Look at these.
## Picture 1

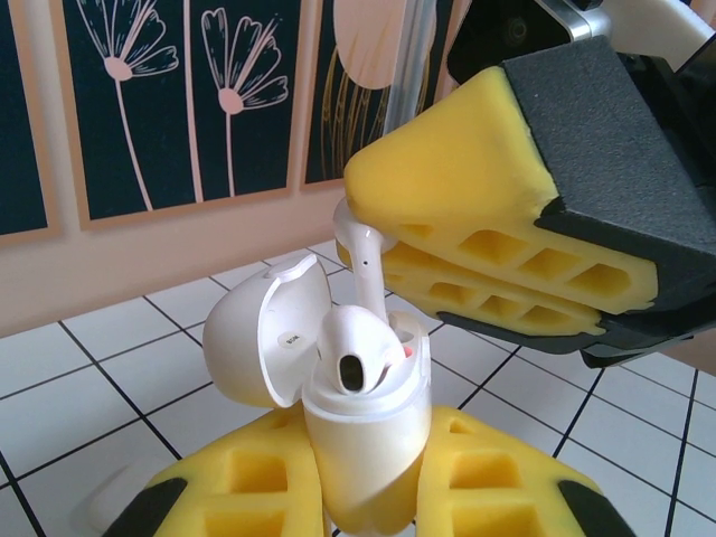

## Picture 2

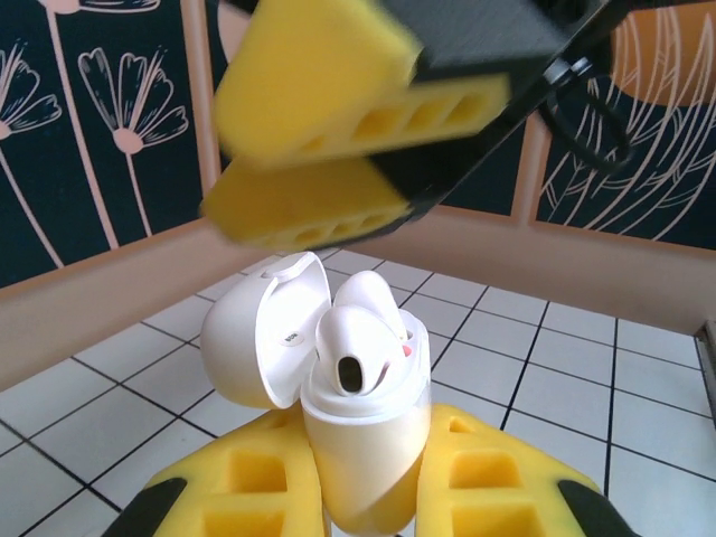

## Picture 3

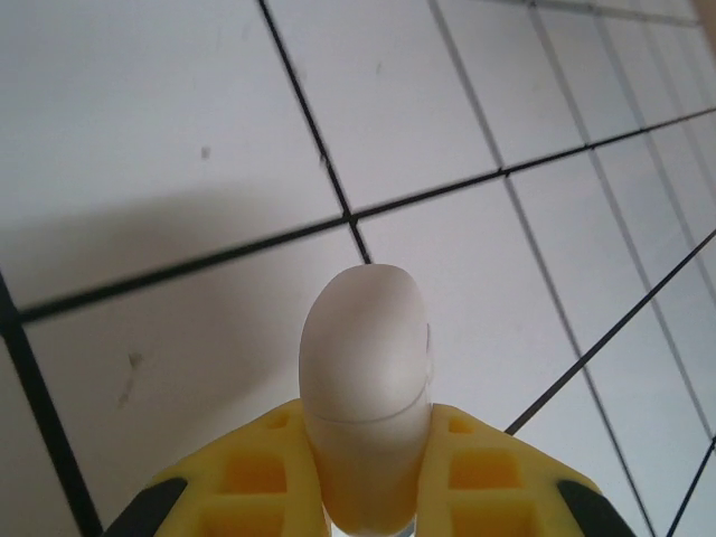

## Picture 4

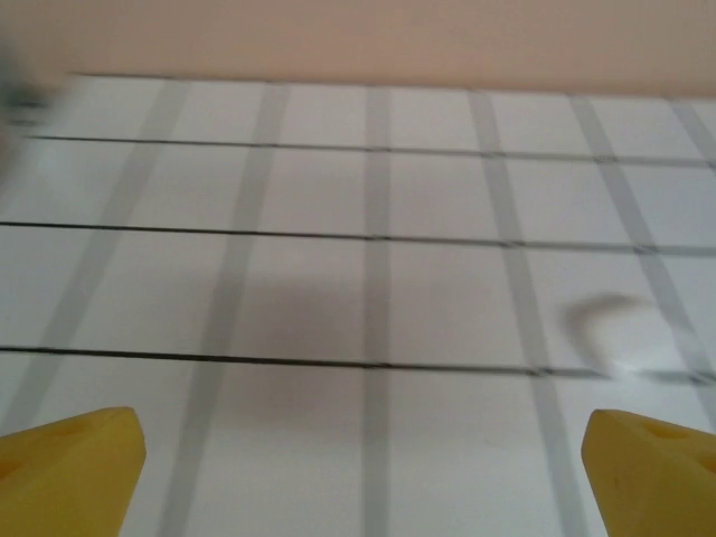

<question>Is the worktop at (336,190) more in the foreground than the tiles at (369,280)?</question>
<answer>no</answer>
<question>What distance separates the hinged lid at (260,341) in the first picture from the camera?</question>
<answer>around 2.7 inches</answer>
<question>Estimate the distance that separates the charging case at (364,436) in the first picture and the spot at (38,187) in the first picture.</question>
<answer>around 20.5 inches</answer>
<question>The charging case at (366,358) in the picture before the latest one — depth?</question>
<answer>around 2.6 inches</answer>
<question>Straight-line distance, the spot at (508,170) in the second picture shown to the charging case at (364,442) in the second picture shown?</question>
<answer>around 29.9 inches</answer>
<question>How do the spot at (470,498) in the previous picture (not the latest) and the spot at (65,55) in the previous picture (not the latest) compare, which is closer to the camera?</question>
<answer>the spot at (470,498) in the previous picture (not the latest)</answer>
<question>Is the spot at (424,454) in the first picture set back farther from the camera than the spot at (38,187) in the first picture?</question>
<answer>no</answer>
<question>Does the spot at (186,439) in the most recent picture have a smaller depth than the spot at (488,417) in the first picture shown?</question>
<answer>yes</answer>
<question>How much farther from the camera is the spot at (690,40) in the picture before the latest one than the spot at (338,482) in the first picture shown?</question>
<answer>15.8 inches</answer>
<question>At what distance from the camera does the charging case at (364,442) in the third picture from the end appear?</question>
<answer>around 2.6 inches</answer>
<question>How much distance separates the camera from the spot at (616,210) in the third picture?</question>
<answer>around 10.8 inches</answer>
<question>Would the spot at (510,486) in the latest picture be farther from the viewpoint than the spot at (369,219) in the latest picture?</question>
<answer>no</answer>
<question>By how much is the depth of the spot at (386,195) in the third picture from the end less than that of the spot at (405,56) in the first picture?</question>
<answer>27.1 inches</answer>
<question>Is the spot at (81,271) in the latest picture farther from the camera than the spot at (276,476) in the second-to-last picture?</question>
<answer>yes</answer>
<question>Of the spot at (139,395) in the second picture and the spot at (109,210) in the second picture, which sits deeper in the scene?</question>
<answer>the spot at (109,210) in the second picture</answer>
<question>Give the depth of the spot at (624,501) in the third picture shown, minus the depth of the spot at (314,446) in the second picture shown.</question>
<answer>5.4 inches</answer>
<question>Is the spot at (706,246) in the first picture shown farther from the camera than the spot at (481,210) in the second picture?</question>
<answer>no</answer>
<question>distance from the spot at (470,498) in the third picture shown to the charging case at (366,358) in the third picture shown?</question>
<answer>around 0.9 inches</answer>
